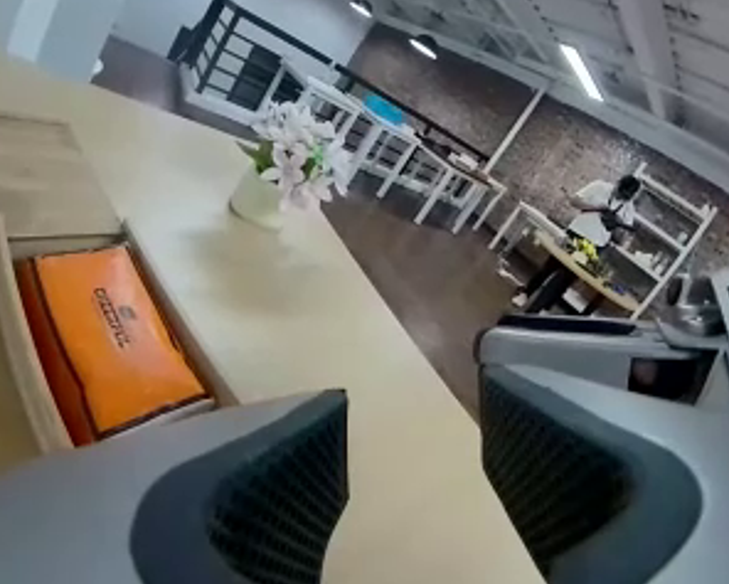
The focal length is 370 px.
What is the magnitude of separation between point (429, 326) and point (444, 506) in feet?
6.48

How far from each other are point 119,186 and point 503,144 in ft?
15.92

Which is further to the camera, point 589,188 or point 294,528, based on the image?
point 589,188

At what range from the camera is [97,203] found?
1.024 feet

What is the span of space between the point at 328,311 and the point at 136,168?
0.37 meters

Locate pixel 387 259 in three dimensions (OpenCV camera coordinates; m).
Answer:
(0.170, -0.231, 2.735)

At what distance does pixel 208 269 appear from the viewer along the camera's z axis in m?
0.46

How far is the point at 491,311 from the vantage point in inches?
118.75

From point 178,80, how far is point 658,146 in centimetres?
578.6

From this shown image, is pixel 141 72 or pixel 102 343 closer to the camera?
pixel 102 343

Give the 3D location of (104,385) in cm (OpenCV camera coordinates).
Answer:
(-15.4, 6.2, 20.9)

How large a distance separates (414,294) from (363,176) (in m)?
2.05

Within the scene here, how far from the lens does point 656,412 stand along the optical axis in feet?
0.23

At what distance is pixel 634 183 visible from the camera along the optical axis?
2.61 metres

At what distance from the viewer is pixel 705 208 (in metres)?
3.26

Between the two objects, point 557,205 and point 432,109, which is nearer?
point 557,205

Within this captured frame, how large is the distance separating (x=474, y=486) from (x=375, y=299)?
323 millimetres

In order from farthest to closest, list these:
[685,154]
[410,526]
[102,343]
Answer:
[685,154] → [410,526] → [102,343]

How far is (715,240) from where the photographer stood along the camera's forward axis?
3.26 m

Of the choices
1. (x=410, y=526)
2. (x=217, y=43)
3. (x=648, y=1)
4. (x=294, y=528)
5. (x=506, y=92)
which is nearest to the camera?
(x=294, y=528)

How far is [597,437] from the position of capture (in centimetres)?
6.9

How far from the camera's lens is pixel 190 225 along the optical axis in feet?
1.65

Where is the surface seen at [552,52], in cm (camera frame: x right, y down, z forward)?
(248.1, -306.2, 379.8)
